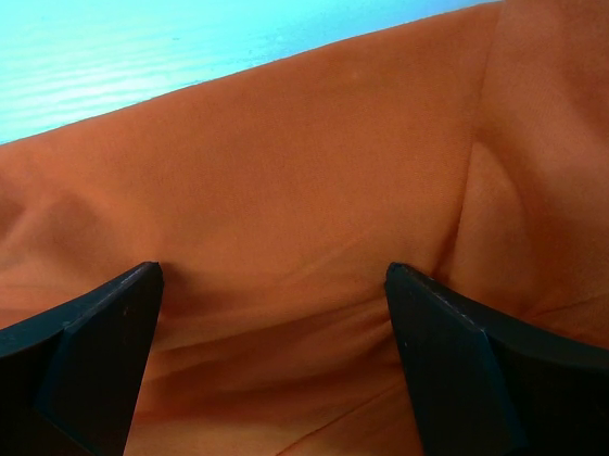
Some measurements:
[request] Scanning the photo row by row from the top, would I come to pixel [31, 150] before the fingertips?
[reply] Yes.
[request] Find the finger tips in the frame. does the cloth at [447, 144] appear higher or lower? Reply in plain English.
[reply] In the frame, the cloth at [447, 144] appears higher than the finger tips.
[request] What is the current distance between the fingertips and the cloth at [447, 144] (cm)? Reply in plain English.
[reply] The cloth sits 7.2 cm from the gripper's fingertips.
